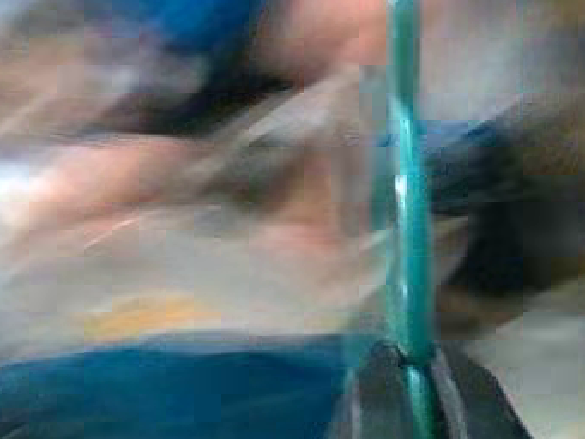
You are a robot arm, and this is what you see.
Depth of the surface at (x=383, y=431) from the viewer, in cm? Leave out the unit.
7.7
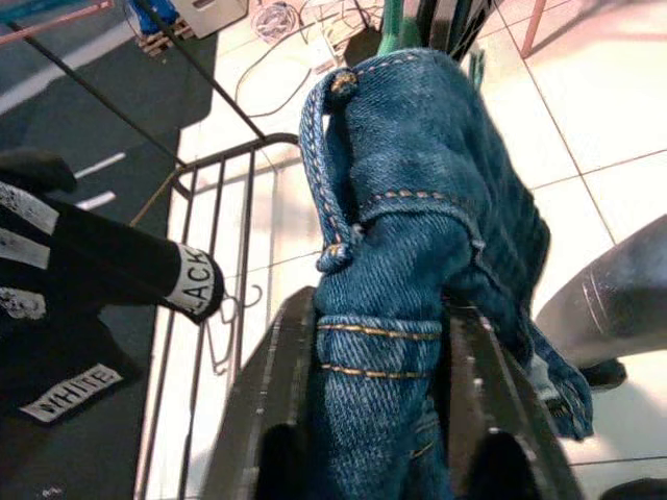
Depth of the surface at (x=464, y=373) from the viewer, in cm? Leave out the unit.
7.2
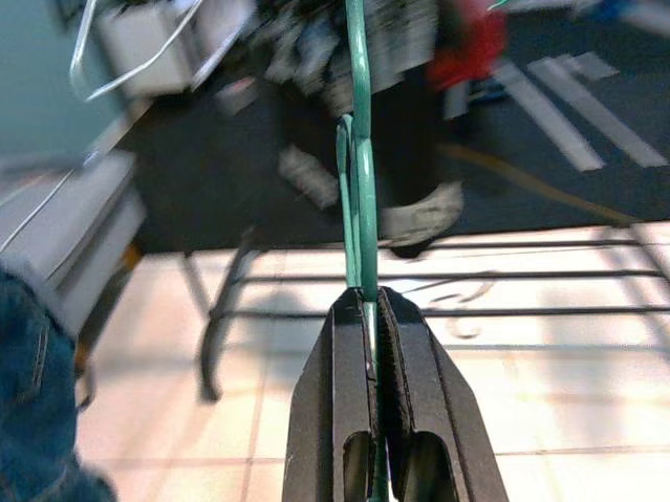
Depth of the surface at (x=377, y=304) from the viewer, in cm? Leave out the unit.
9.6
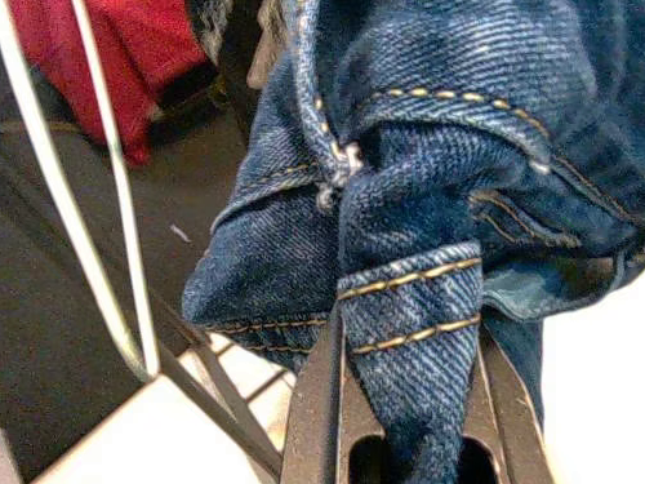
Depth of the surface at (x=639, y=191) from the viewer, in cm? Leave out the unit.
11.2
